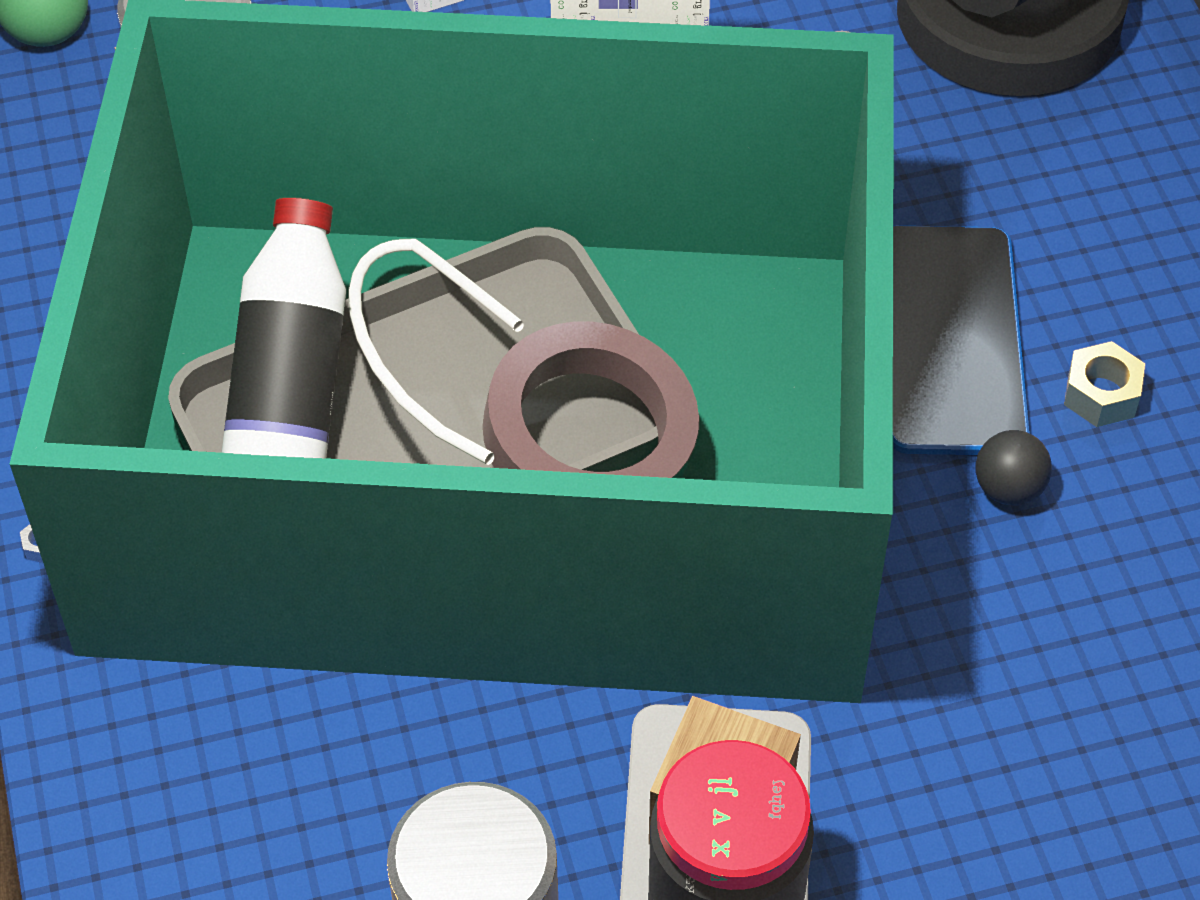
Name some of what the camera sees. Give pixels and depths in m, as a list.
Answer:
- phone (955, 340): 1.371 m
- bottle (287, 339): 1.266 m

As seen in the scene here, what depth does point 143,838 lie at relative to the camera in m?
1.204

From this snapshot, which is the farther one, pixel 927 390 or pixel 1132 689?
pixel 927 390

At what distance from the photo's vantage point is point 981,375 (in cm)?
135.6

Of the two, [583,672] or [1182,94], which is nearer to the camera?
[583,672]

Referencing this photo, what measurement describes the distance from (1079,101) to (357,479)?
584mm

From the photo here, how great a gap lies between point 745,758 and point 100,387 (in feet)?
1.425

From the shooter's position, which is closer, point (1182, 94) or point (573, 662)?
point (573, 662)

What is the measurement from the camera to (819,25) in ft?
4.999

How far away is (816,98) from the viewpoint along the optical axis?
1.306m

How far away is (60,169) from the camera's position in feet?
4.780

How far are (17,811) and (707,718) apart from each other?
0.369 metres

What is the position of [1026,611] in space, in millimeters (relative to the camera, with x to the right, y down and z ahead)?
(220, 83, 1278)

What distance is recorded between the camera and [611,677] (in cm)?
124.3

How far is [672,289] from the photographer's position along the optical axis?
55.08 inches

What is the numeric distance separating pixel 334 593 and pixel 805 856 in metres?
0.328

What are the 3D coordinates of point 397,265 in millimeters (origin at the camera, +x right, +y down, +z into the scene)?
(-115, -105, 1410)

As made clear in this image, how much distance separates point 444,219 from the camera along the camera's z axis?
55.39 inches
